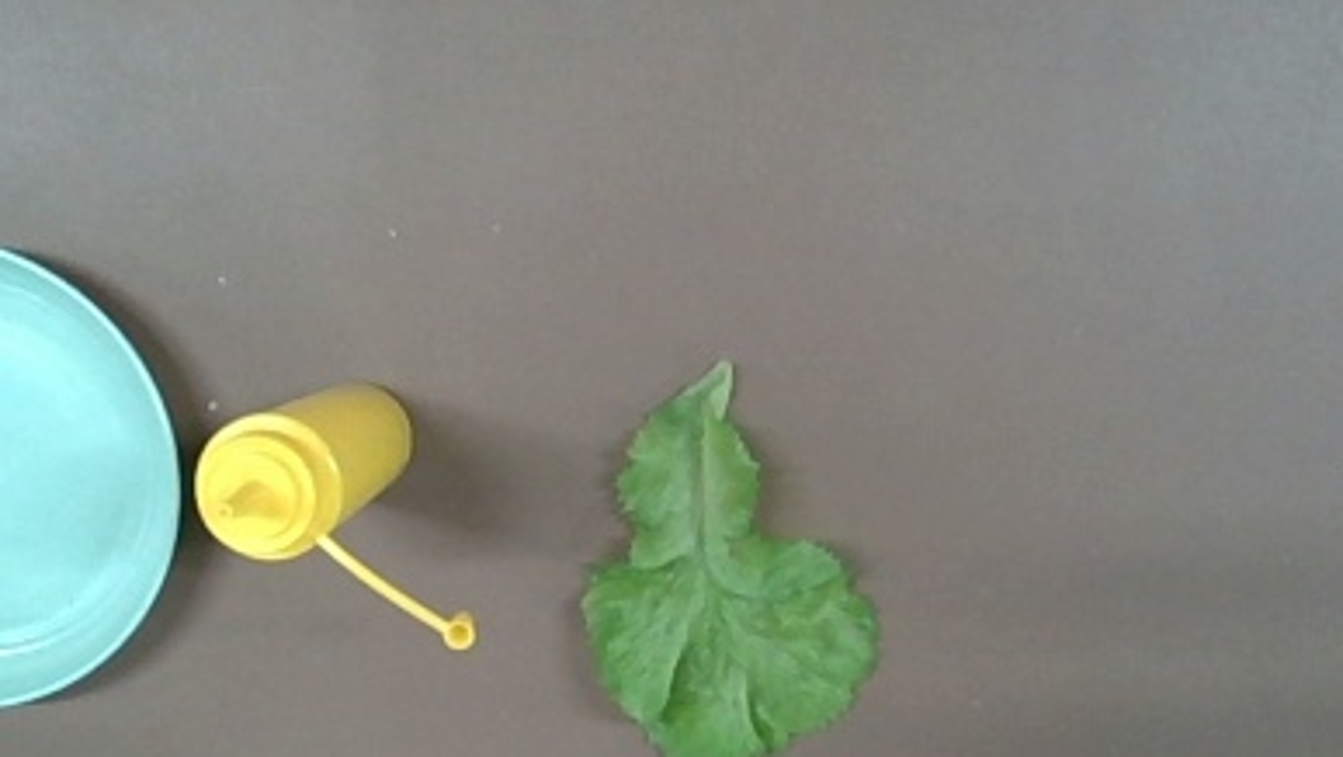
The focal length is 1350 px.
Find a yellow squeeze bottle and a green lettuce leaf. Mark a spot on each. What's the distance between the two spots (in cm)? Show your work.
Yellow squeeze bottle: pixel (296, 467), depth ~ 41.9 cm
Green lettuce leaf: pixel (733, 637), depth ~ 56.6 cm
Offset across the image ~ 16.4 cm
Depth offset = 56.6 - 41.9 = 14.7 cm
Total distance = sqrt(offset across the image**2 + depth offset**2) = sqrt(16.4**2 + 14.7**2) = 22.0 cm
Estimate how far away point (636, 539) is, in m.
0.564
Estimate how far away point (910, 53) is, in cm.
53.3
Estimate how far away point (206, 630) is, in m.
0.583
